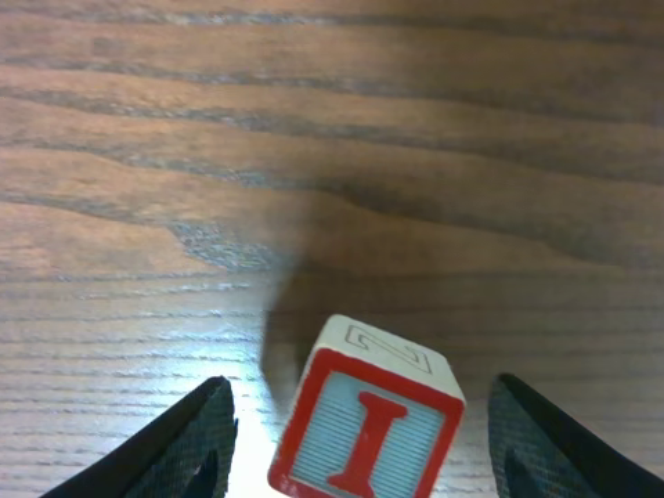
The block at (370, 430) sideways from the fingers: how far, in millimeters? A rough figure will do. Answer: right 3
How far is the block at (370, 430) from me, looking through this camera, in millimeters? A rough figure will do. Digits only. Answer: 82
